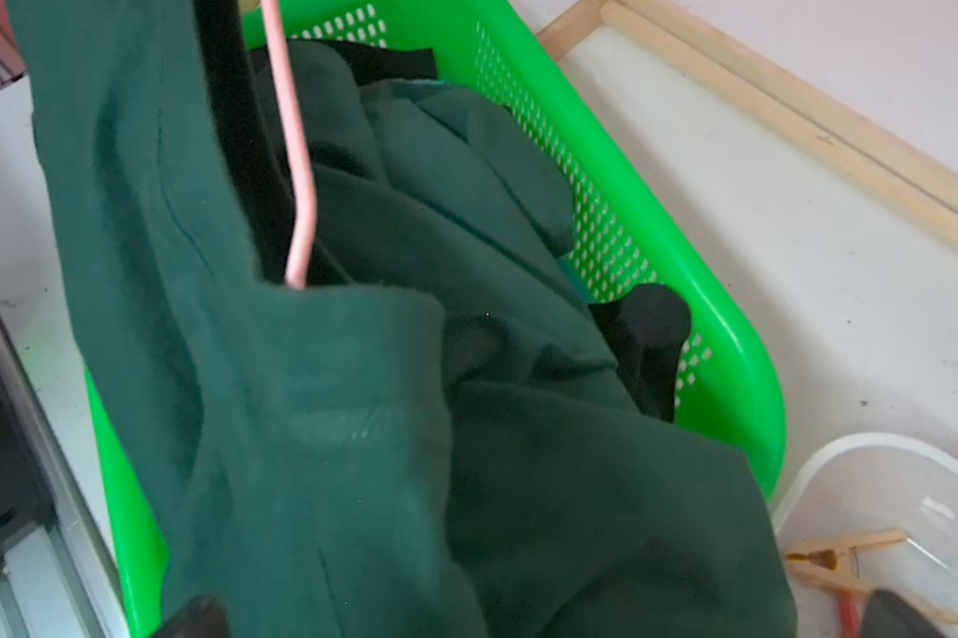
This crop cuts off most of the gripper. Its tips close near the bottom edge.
[INFO] fingertips to the green basket seen at (412,3): 41.1cm
